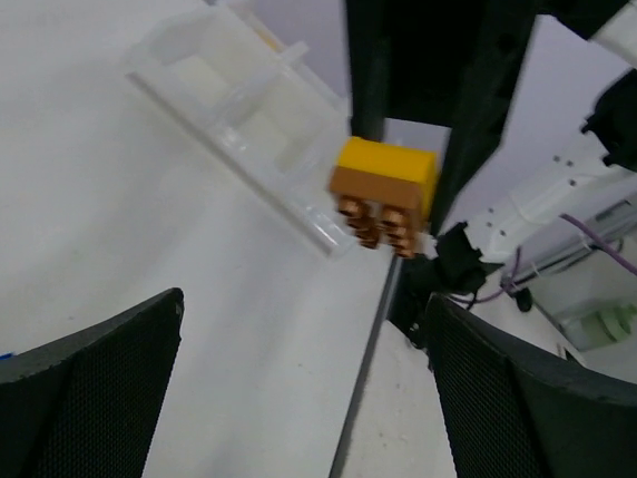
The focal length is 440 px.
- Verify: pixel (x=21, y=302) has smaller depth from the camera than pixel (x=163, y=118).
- yes
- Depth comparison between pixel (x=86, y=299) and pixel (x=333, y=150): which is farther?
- pixel (x=333, y=150)
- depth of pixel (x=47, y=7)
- 529 millimeters
